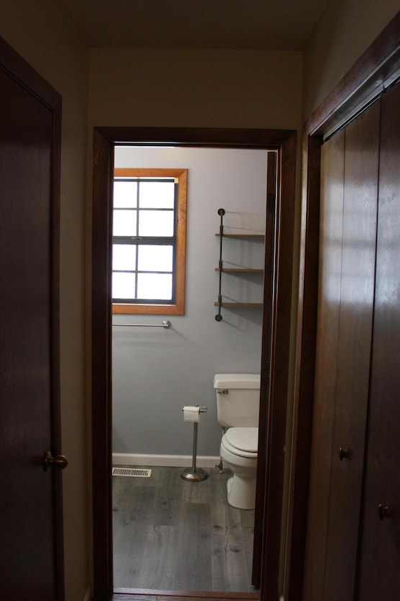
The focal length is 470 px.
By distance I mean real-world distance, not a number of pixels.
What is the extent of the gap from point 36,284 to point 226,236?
2215 mm

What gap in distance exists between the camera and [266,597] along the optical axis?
84.2 inches

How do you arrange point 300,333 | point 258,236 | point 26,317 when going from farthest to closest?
point 258,236 → point 300,333 → point 26,317

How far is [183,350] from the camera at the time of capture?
11.6ft

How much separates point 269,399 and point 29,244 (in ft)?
4.21

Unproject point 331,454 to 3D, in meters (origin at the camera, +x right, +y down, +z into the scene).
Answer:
(0.43, 0.51, 1.57)

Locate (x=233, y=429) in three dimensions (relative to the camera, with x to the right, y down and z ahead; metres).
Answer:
(0.23, 0.89, 3.31)

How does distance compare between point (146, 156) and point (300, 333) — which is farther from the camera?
point (146, 156)

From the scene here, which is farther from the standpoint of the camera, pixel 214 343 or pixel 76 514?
pixel 214 343

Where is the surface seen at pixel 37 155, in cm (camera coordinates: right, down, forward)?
(-47, -42, 136)

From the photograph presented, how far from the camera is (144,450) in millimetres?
3643

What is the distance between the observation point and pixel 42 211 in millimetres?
1425

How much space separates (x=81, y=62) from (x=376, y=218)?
1.33m

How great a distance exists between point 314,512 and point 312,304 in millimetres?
776

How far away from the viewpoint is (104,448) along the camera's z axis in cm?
208

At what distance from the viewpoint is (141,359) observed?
140 inches

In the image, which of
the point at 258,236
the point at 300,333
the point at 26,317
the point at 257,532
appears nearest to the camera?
the point at 26,317

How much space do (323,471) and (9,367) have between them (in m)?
1.11

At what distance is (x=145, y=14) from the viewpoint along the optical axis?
169cm

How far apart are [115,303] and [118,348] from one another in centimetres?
34

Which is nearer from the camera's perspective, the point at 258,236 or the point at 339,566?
the point at 339,566

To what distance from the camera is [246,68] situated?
1966 mm

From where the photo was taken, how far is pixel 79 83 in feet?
6.00
